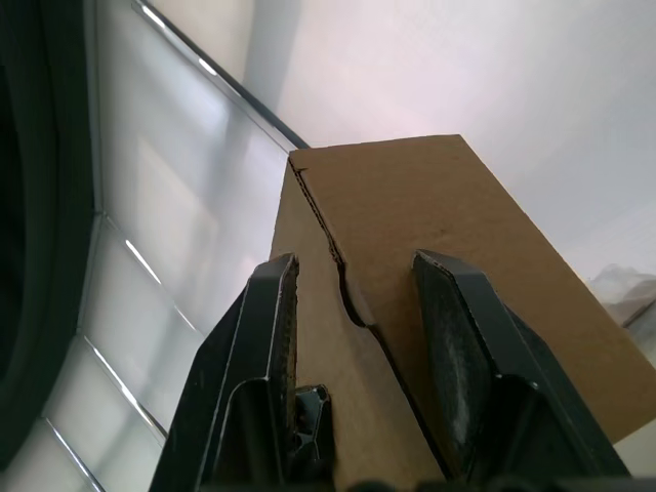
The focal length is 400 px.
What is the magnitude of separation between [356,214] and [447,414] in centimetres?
5.6

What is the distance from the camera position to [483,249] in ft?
0.37

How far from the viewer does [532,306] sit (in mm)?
103

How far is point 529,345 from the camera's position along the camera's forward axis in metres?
0.07

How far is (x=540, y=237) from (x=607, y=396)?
50 mm

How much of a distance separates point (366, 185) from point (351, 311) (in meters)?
0.04

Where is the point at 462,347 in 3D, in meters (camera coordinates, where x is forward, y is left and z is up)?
(0.068, -0.023, -0.018)

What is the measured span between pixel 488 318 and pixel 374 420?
0.05 m

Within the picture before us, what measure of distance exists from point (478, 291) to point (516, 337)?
0.42 inches

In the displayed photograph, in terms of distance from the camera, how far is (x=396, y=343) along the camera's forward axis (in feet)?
0.29

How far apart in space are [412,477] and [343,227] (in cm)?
6.0

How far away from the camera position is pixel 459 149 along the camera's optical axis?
0.465ft

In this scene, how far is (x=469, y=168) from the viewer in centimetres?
13.7

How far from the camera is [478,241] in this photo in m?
0.12

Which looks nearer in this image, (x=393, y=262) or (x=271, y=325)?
(x=271, y=325)

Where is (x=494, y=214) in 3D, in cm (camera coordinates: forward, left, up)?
(12.5, -5.2, 0.9)

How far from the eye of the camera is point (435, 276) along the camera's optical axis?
0.08 m

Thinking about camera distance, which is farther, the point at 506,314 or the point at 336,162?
the point at 336,162

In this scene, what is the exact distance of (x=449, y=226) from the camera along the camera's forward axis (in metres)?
0.12

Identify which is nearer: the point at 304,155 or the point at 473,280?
the point at 473,280

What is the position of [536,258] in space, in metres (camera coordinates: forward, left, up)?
(0.117, -0.061, -0.004)
